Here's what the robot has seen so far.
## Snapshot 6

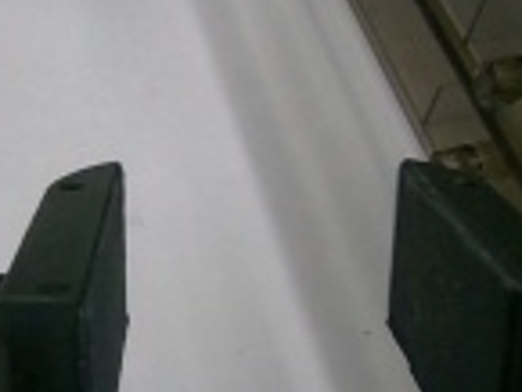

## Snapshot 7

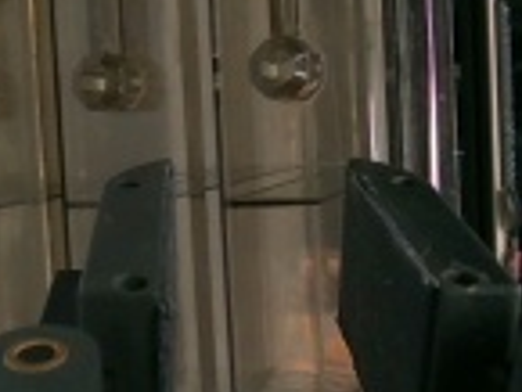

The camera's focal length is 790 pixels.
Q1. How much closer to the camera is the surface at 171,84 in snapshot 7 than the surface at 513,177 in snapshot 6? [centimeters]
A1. 3.8

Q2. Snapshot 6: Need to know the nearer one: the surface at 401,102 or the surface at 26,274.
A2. surface at 26,274

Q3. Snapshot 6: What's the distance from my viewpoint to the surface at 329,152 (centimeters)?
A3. 22.3

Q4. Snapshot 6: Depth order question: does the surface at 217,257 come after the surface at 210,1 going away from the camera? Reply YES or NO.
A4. NO

